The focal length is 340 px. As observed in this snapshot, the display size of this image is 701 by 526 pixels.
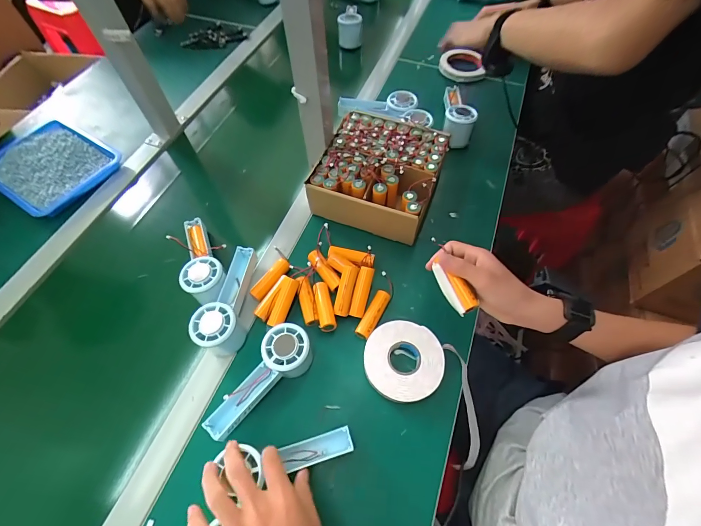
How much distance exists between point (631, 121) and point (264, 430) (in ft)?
2.348

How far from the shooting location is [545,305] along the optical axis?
0.381 meters

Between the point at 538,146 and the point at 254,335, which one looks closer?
the point at 254,335

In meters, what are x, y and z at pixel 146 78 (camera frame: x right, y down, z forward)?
(-0.348, -0.315, 0.575)

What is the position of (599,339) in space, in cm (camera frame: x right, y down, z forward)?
(28.1, 8.6, 38.1)

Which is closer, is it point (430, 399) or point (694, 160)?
point (430, 399)

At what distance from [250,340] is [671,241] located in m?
0.822

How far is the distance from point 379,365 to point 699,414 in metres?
0.289

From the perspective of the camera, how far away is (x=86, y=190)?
597mm

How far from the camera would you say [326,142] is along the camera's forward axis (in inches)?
21.69

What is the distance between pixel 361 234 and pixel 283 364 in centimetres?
24.8

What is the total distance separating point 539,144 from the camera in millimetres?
736

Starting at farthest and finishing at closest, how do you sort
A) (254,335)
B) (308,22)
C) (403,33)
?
(403,33) > (254,335) > (308,22)

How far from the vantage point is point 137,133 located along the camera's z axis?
68.9 centimetres

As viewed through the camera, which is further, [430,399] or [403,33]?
[403,33]

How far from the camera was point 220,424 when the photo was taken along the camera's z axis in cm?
40.3

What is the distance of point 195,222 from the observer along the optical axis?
1.785 feet

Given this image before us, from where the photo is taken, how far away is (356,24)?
2.633ft

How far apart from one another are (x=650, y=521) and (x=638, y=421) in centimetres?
6.7

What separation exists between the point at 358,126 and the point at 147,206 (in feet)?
2.530

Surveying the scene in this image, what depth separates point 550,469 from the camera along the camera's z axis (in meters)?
0.333

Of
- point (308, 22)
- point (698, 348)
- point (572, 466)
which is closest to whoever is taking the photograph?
point (698, 348)

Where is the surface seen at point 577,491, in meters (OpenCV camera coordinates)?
(0.201, 0.202, 0.299)
